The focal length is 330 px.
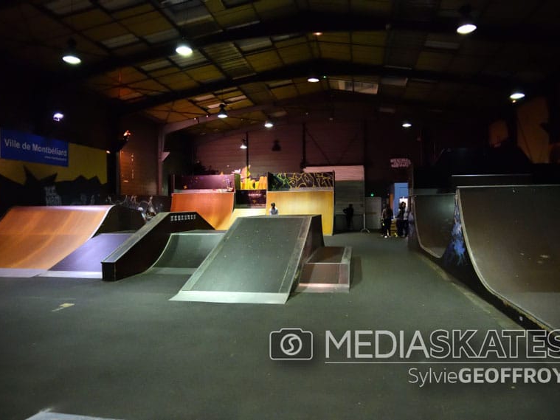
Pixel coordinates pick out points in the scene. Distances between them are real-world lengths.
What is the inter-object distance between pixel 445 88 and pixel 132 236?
13844 millimetres

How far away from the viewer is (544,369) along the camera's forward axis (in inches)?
101

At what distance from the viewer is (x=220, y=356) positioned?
292 cm

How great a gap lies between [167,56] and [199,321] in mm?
10136

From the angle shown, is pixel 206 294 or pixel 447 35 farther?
pixel 447 35

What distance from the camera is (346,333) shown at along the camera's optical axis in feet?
11.1

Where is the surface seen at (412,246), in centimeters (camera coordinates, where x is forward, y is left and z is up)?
(974, -396, -111)

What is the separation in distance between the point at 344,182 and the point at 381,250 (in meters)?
9.57

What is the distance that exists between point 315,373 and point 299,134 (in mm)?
18698

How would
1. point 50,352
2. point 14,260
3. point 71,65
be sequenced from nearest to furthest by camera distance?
point 50,352
point 14,260
point 71,65

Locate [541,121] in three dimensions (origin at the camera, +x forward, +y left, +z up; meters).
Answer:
(12.25, -9.92, 3.35)

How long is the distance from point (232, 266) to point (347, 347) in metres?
2.94

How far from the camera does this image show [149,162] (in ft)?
56.7

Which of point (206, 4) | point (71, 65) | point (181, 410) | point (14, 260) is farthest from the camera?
point (71, 65)

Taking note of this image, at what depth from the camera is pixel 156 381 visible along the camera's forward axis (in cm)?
252

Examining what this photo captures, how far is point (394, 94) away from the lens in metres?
16.7

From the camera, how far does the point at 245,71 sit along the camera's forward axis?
46.6 ft

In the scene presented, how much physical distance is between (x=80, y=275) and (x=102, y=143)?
30.2ft

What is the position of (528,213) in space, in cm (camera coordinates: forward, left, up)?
(517, -397, -6)

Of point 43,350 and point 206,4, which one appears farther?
point 206,4

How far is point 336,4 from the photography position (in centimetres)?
955

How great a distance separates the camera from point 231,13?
955 centimetres

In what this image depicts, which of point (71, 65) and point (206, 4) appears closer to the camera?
point (206, 4)
